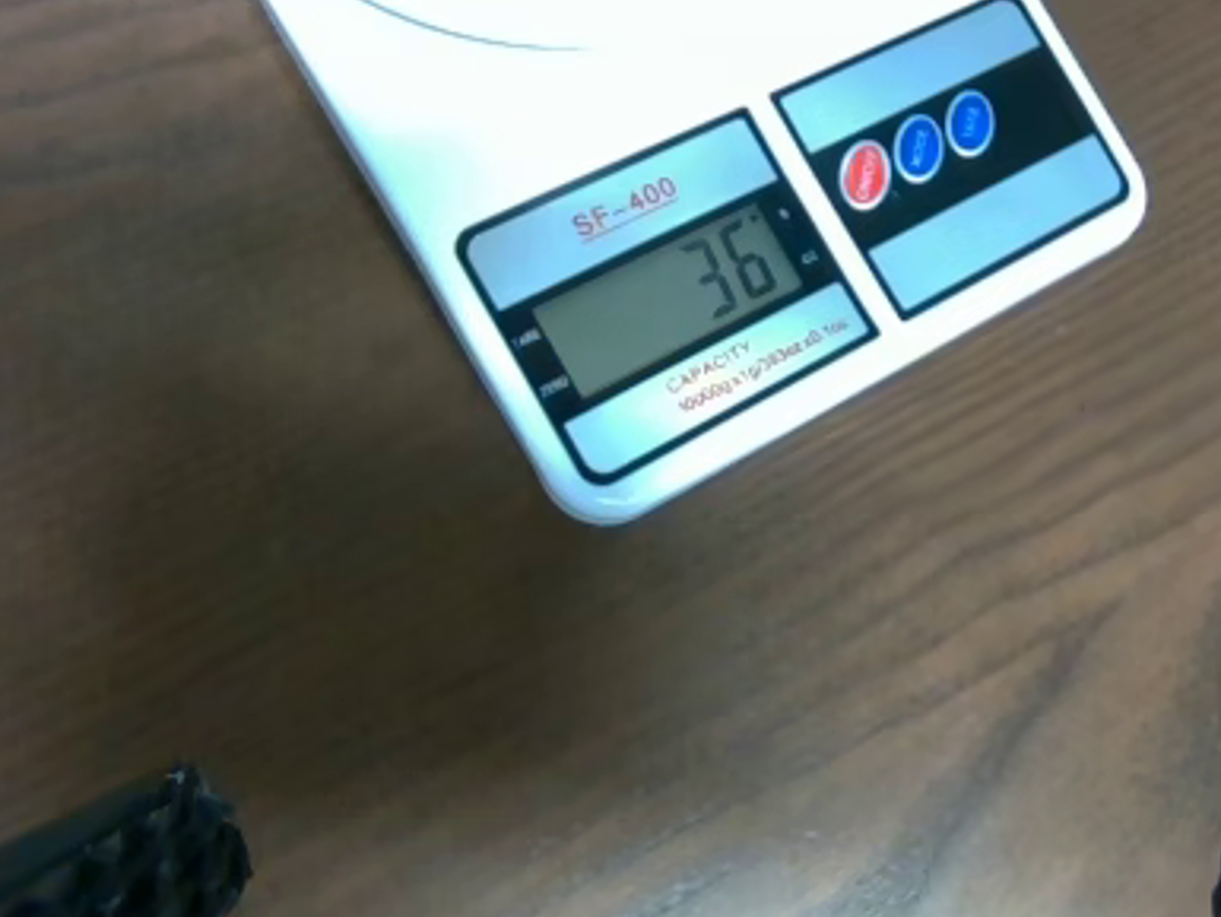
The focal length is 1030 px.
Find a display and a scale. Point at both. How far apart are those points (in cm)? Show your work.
Display: at (718, 271), depth ≈ 20.5 cm
Scale: at (724, 125), depth ≈ 21.1 cm
Gap in the image plane ≈ 3.1 cm
Depth gap = 21.1 − 20.5 = 0.6 cm
Total distance = √(gap in the image plane² + depth gap²) = √(3.1² + 0.6²) = 3.2 cm
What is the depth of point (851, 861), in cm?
19.4
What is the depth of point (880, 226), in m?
0.215
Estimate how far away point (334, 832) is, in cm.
18.1
